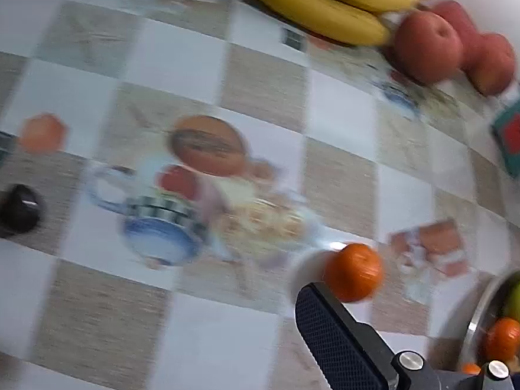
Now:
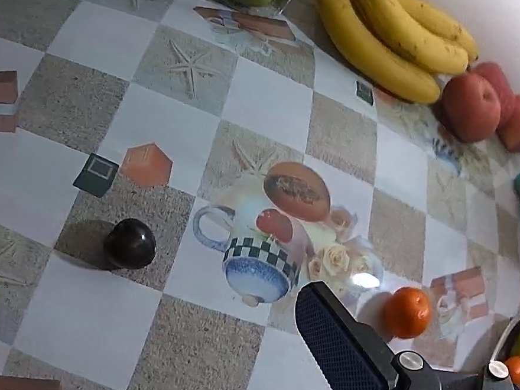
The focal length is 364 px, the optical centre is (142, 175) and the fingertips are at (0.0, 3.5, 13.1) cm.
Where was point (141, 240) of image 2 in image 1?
[23, 204]
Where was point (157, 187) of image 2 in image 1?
[52, 153]
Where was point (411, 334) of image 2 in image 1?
[358, 296]
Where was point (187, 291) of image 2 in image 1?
[83, 255]
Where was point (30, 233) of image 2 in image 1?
out of view
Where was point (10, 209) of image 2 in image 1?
out of view
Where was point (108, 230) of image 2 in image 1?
[4, 199]
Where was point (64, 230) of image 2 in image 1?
out of view
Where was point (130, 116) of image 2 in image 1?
[30, 89]
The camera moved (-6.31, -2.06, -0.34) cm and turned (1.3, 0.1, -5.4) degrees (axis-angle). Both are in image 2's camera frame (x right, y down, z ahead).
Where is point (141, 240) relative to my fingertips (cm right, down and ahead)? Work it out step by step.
Match in image 1: (23, 204)
Lens distortion: small
Corrected for the turn = (23, 204) rotated by (-1.3, -0.1, 5.4) degrees = (19, 201)
Shift in x = 19 - 141 = -122 px
Pixels from centre = 19 - 142 = -123 px
Depth = (focal length * move right - pixels from centre * move ahead) / shift = (364 * (-6.31) - (-123) * (-0.34)) / (-122) = (-2296.84 - 41.82) / (-122) = -2338.66 / (-122) = 19.2 cm
Right of the camera = (x - centre x) * depth / focal length = (141 - 142) * 19.2 / 364 = -0.1 cm
Down from the camera = (y - centre y) * depth / focal length = (240 - 175) * 19.2 / 364 = 3.4 cm
Offset = (right, down, depth) - fingertips = (-0.1, 3.4, 19.2) - (0.0, 3.5, 13.1) = (-0.1, -0.1, 6.1) cm
If I closed now, would that point be between the fingertips? no
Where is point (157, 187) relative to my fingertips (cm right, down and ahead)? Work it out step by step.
Match in image 1: (52, 153)
Lens distortion: small
Corrected for the turn = (52, 153) rotated by (-1.3, -0.1, 5.4) degrees = (54, 153)
Shift in x = 54 - 157 = -103 px
Pixels from centre = 54 - 142 = -88 px
Depth = (focal length * move right - pixels from centre * move ahead) / shift = (364 * (-6.31) - (-88) * (-0.34)) / (-103) = (-2296.84 - 29.92) / (-103) = -2326.76 / (-103) = 22.6 cm
Right of the camera = (x - centre x) * depth / focal length = (157 - 142) * 22.6 / 364 = 0.9 cm
Down from the camera = (y - centre y) * depth / focal length = (187 - 175) * 22.6 / 364 = 0.7 cm
Offset = (right, down, depth) - fingertips = (0.9, 0.7, 22.6) - (0.0, 3.5, 13.1) = (0.9, -2.8, 9.5) cm
If I closed now, would that point be between the fingertips? no
